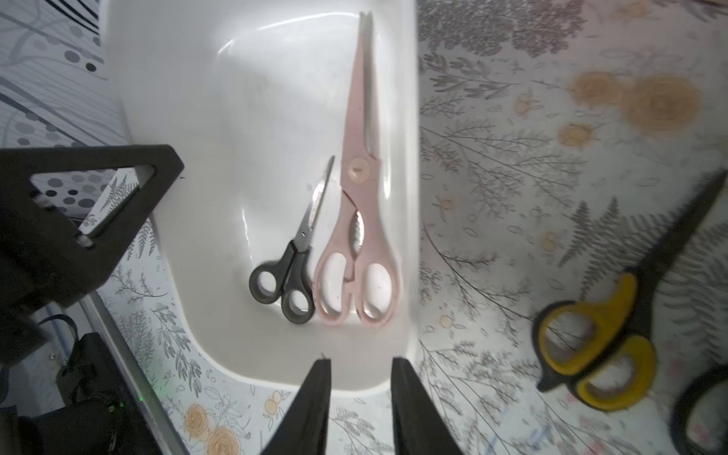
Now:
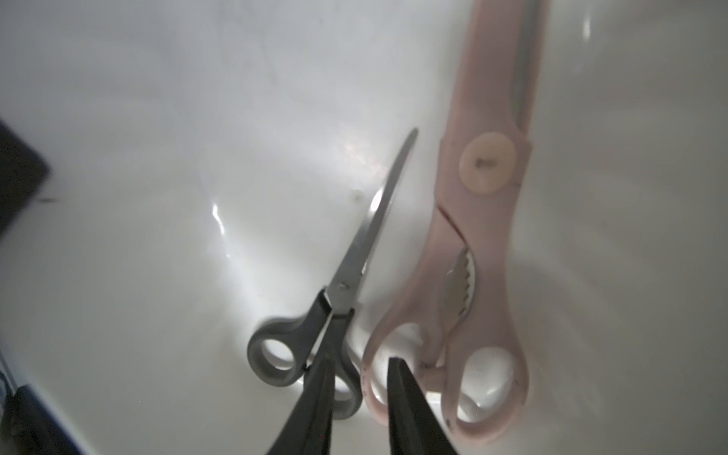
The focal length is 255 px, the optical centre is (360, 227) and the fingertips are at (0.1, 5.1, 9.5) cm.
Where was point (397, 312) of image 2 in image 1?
[329, 250]
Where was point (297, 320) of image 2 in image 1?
[277, 260]
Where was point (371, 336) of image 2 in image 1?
[317, 263]
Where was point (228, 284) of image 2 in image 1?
[242, 239]
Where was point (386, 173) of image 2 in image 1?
[322, 175]
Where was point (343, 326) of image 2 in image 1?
[303, 259]
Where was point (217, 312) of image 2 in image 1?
[234, 256]
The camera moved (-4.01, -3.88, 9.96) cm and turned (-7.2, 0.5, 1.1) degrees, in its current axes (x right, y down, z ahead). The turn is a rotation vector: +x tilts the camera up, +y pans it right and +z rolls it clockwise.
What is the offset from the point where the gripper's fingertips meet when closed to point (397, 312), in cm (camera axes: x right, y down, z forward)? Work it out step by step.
Same point in image 1: (329, 250)
Lens distortion: small
Without the rotation = (329, 250) rotated by (7.2, -0.5, -1.1) degrees = (327, 219)
Parallax in y = 219 − 312 = -93 px
Pixels from centre = 219 − 227 = -8 px
Depth = (focal length × move down − pixels from centre × move ahead) ÷ parallax = (255 × (-3.88) − (-8) × 9.96) ÷ (-93) = (-989.4 − (-79.68)) ÷ (-93) = -909.72 ÷ (-93) = 9.8 cm
Right of the camera ≈ 1.4 cm
Down from the camera ≈ 3.0 cm
From the fingertips = (right, down, depth) − fingertips = (1.4, 3.0, 9.8) − (0.1, 5.1, 9.5) = (1.3, -2.1, 0.3) cm
Between the fingers? maybe
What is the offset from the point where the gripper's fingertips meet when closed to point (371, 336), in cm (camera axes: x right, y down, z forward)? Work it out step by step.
Same point in image 1: (317, 263)
Lens distortion: small
Without the rotation = (317, 263) rotated by (7.2, -0.5, -1.1) degrees = (316, 232)
Parallax in y = 232 − 336 = -104 px
Pixels from centre = 232 − 227 = 5 px
Depth = (focal length × move down − pixels from centre × move ahead) ÷ parallax = (255 × (-3.88) − 5 × 9.96) ÷ (-104) = (-989.4 − 49.8) ÷ (-104) = -1039.2 ÷ (-104) = 10.0 cm
Right of the camera ≈ 0.4 cm
Down from the camera ≈ 4.0 cm
From the fingertips = (right, down, depth) − fingertips = (0.4, 4.0, 10.0) − (0.1, 5.1, 9.5) = (0.3, -1.1, 0.5) cm
Between the fingers? maybe
